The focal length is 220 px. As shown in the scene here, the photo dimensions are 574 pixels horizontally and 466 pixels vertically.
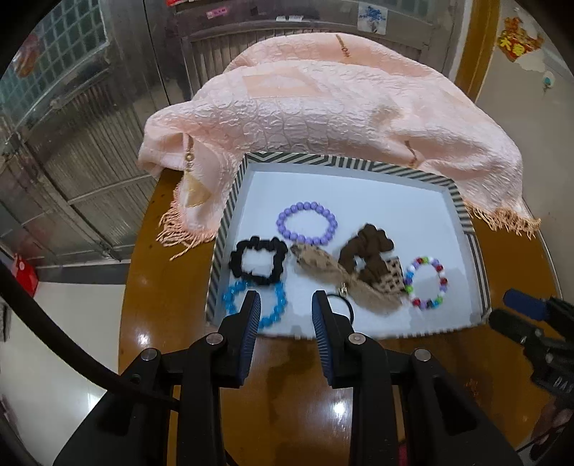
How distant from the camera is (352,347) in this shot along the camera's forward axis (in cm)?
7.1

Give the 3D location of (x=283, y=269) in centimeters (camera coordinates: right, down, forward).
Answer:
(-0.5, 3.2, 24.1)

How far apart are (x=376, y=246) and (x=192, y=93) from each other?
565 mm

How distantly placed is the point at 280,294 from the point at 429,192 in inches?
11.18

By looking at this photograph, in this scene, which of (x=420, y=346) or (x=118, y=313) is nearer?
(x=420, y=346)

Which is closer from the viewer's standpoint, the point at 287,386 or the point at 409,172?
the point at 287,386

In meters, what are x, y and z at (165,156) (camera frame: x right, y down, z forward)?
(-0.161, -0.111, 0.242)

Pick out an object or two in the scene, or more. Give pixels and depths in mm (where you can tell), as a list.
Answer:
- black scrunchie [258, 262]: 246 mm
- crumpled pink fringed shawl [323, 108]: 238 mm
- brown scrunchie [366, 251]: 229 mm
- blue bead bracelet [230, 298]
- multicolour bead bracelet [425, 283]
- purple bead bracelet [307, 228]

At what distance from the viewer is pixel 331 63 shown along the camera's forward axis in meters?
0.298

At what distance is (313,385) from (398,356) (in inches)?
6.01

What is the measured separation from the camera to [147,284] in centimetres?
23.6

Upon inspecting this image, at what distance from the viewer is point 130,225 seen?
88.4 centimetres

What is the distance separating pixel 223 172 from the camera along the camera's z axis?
27.9 centimetres

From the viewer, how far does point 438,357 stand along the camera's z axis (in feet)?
0.610

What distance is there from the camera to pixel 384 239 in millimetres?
240

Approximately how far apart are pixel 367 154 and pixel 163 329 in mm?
354

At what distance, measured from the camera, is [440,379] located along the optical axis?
50 millimetres

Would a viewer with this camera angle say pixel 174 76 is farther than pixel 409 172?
Yes
